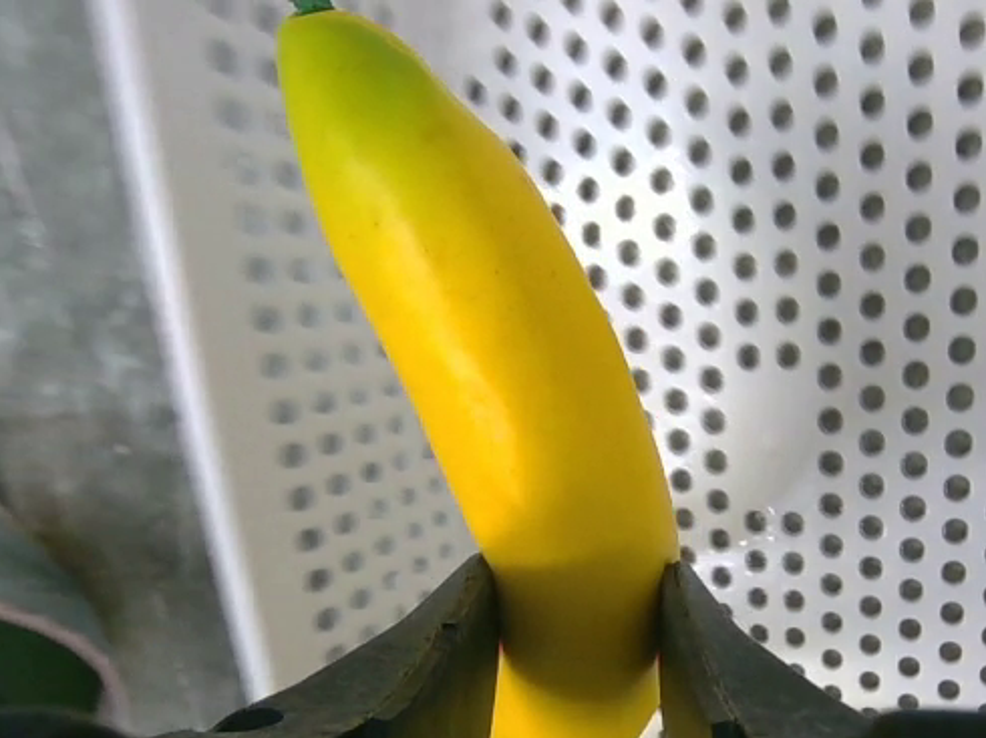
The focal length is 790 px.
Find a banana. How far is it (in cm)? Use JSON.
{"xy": [459, 266], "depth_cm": 11.2}
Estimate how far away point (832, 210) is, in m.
0.197
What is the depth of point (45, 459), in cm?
35.0
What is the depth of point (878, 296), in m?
0.201
